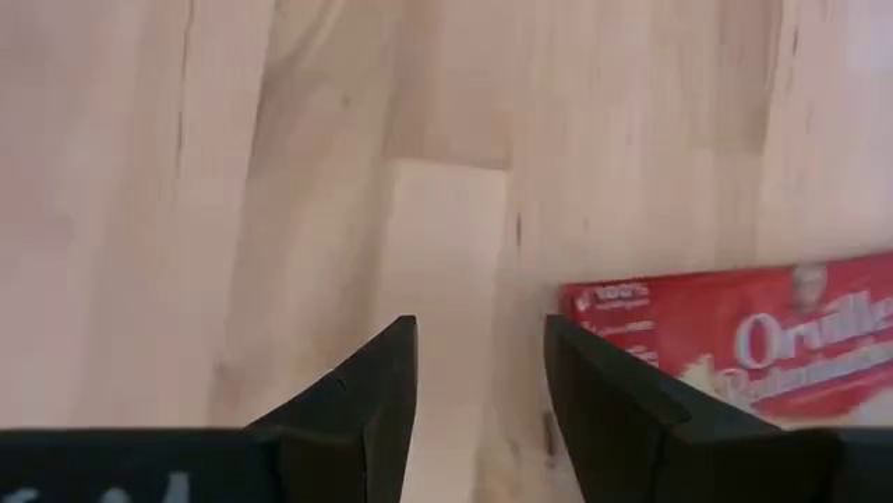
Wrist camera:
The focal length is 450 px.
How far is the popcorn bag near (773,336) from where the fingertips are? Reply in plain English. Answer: The distance from the fingertips to the popcorn bag is 10.7 centimeters.
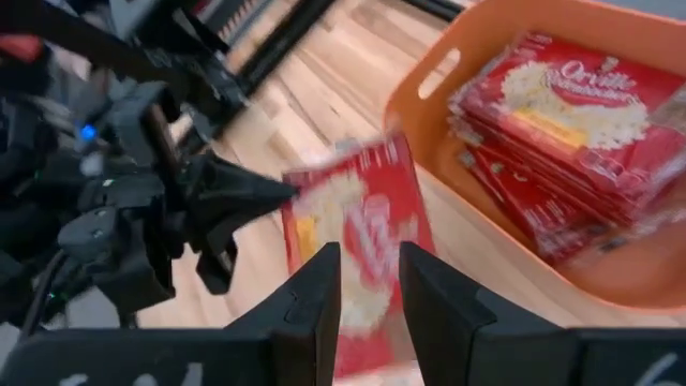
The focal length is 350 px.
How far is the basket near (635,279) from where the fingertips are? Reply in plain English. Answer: The distance from the fingertips to the basket is 29.8 centimeters.
